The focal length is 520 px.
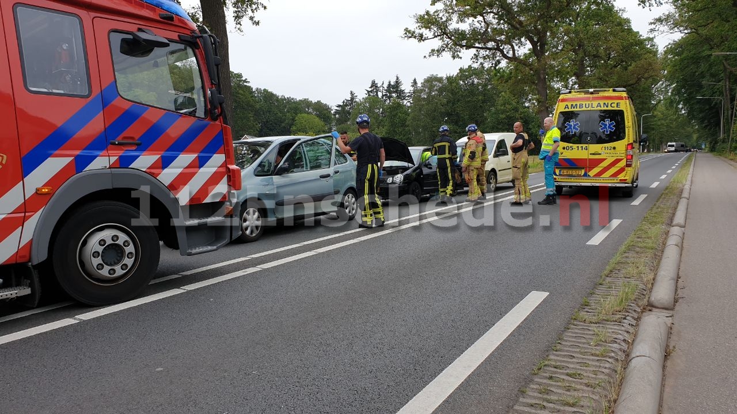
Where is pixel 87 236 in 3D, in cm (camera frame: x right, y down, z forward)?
(-244, 25, 454)

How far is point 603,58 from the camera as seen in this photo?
37125 mm

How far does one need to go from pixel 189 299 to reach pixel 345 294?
58.4 inches

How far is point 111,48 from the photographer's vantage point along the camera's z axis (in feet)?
15.3

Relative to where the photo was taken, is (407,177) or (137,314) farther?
(407,177)

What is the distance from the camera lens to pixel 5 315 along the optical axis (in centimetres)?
448

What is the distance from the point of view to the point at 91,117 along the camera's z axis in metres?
4.46

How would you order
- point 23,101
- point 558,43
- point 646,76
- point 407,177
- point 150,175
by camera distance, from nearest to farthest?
1. point 23,101
2. point 150,175
3. point 407,177
4. point 558,43
5. point 646,76

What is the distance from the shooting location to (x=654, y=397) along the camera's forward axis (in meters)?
2.82

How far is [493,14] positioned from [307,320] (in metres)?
29.2

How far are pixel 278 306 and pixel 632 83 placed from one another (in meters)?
43.3

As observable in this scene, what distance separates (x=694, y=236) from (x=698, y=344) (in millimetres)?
4746

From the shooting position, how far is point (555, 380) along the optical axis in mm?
3090

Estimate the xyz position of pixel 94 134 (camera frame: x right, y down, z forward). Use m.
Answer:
(-2.35, -0.62, 4.49)

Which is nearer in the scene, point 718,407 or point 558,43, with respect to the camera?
point 718,407

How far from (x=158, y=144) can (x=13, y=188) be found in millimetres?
1296

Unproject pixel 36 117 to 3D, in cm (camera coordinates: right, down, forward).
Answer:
(-261, -70, 411)

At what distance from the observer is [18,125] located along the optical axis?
13.1ft

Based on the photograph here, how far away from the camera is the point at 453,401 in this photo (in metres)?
2.91

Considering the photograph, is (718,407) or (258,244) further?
(258,244)

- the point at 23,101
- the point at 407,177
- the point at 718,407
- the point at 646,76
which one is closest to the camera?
the point at 718,407

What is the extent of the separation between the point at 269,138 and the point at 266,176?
3.12 feet

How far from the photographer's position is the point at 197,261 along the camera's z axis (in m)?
6.71
